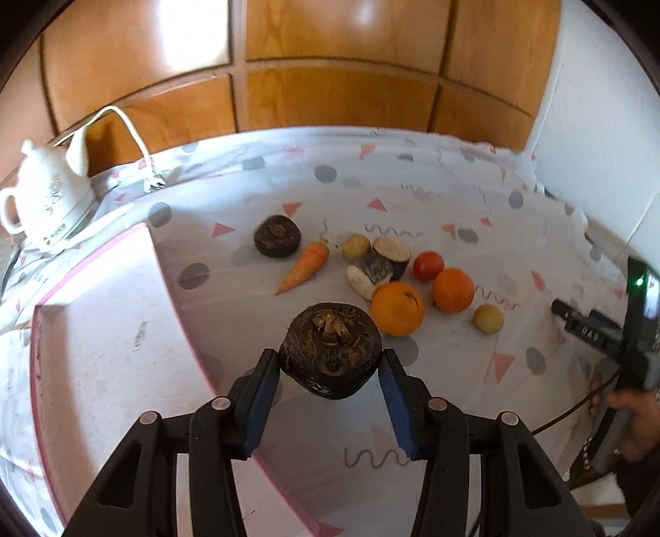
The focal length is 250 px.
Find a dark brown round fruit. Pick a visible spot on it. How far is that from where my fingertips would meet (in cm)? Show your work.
Where the fingertips would meet: pixel (327, 354), depth ≈ 13.1 cm
Dark brown round fruit: pixel (331, 347), depth ≈ 10.5 cm
Forward = object depth − fingertip depth = 10.5 − 13.1 = -2.6 cm
Right of the fingertips ≈ 0.1 cm
Down from the fingertips ≈ -1.0 cm
Distance = √(forward² + right² + down²) = √((-2.6)² + 0.1² + (-1.0)²) = 2.8 cm
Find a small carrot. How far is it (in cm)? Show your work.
Position in the image: (314, 254)
Edges: (285, 291), (324, 243)
Apparent span = √((324 − 285)² + (291 − 243)²) = 62 px
Actual span ≈ 5.4 cm
Distance from the camera = focal length × actual span / apparent span = 250 × 5.4 / 62 = 21.8 cm
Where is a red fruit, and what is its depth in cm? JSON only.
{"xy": [429, 263], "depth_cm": 21.3}
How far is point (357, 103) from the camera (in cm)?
37.3
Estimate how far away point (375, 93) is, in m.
0.362
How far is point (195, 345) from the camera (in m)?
0.167
